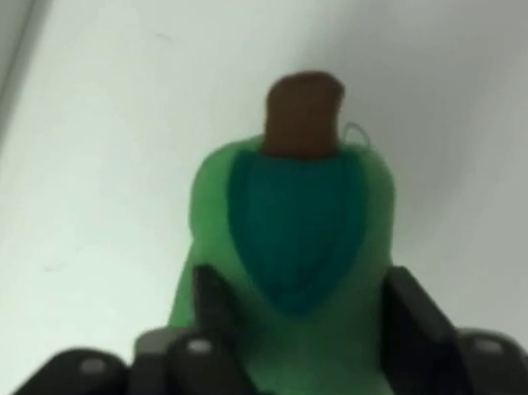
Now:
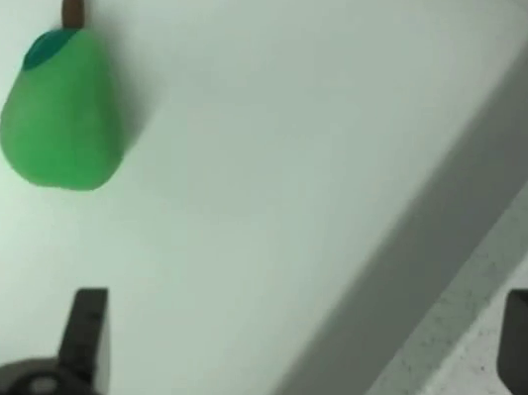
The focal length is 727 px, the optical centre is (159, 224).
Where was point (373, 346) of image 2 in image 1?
out of view
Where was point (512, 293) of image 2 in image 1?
on the gripper
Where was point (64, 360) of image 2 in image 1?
on the gripper
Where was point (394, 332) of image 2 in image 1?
out of view
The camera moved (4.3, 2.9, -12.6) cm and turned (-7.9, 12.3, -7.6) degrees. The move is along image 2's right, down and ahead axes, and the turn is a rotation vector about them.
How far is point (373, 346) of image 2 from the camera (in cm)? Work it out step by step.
Same point in image 1: out of view, so can't triangulate
Depth ≈ 41.8 cm
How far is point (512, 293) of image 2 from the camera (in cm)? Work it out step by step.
Same point in image 1: it moves with the camera, so can't triangulate
Depth ≈ 15.4 cm
